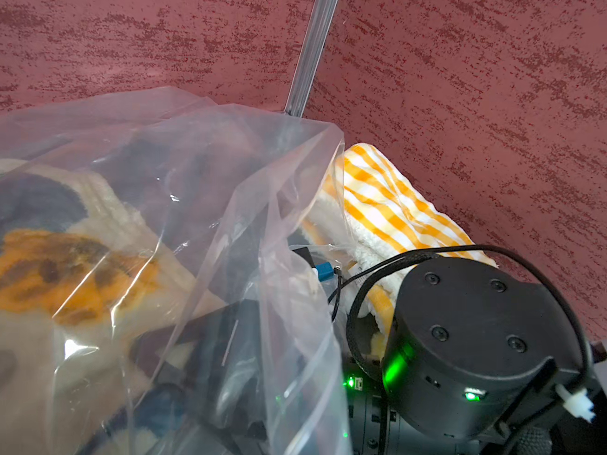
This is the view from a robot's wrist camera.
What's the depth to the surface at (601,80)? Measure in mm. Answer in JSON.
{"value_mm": 431}
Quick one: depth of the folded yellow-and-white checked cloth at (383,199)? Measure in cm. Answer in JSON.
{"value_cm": 39.7}
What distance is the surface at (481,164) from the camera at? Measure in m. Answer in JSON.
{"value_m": 0.558}
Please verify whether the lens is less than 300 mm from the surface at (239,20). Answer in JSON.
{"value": false}
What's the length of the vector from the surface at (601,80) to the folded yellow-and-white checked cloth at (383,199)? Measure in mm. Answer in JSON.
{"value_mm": 337}
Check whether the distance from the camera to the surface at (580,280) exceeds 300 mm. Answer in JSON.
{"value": true}
